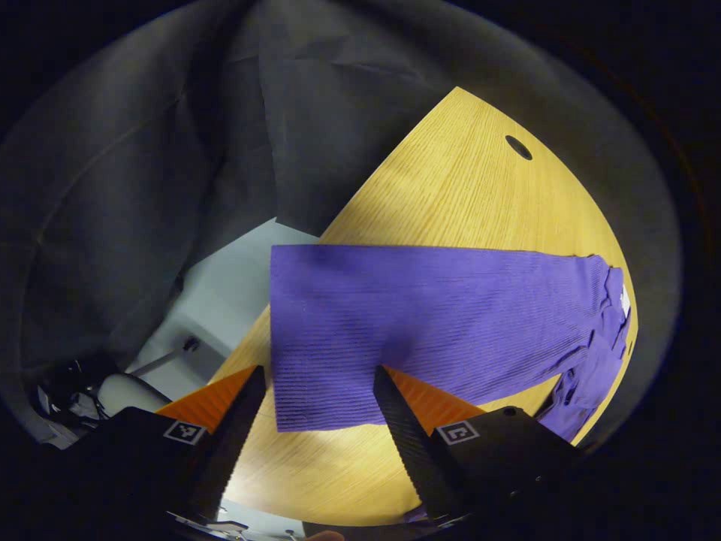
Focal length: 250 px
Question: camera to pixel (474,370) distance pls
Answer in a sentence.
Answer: The photo places pixel (474,370) at a depth of 15.7 centimetres.

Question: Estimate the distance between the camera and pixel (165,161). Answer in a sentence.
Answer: The camera is separated from pixel (165,161) by 29.6 centimetres.

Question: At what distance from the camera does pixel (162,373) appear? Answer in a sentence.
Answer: Pixel (162,373) lies at roughly 61.4 centimetres from the camera.

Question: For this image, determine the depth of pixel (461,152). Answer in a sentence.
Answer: The camera is separated from pixel (461,152) by 21.7 centimetres.

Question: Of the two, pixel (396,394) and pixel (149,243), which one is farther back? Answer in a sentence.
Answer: Of pixel (396,394) and pixel (149,243), the more remote from the camera is pixel (149,243).

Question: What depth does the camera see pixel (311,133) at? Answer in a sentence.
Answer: The camera depth at pixel (311,133) is 49.1 centimetres.

